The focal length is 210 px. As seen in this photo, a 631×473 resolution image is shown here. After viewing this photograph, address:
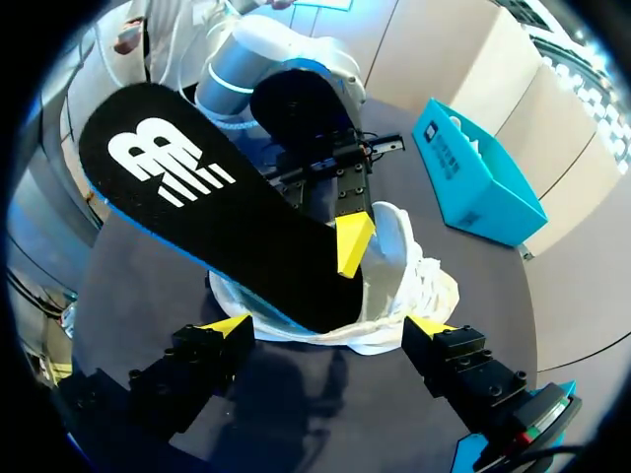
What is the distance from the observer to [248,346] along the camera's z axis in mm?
96

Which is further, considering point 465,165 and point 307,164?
point 465,165

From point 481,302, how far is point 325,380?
0.31 meters

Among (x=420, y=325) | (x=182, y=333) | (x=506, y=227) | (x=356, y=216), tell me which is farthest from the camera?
(x=506, y=227)

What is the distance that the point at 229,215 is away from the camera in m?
0.08

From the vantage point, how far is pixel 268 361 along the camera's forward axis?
7.69 inches

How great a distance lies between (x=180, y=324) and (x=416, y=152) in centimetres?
61.4

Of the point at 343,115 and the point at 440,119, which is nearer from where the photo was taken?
the point at 343,115

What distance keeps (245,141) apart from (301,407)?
452 mm

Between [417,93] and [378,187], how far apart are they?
1481mm

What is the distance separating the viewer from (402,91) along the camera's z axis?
1.26 metres

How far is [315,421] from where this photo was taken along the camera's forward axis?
0.553ft

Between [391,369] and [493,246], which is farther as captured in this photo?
[493,246]

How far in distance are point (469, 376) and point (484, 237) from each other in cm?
46.9

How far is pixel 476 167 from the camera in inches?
11.25

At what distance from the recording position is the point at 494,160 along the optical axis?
0.48m

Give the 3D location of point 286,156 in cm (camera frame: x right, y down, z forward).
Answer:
(-3.9, -7.9, 17.5)

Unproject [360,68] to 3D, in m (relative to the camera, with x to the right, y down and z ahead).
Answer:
(0.257, -1.427, 1.244)

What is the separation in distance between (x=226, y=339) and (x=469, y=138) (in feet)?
2.50

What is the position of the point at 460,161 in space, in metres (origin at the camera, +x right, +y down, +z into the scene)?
(0.262, -0.162, 0.330)

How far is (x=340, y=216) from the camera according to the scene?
0.436 feet

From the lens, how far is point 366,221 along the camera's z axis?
0.13 meters

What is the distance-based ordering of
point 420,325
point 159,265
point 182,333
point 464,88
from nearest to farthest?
point 182,333
point 420,325
point 159,265
point 464,88
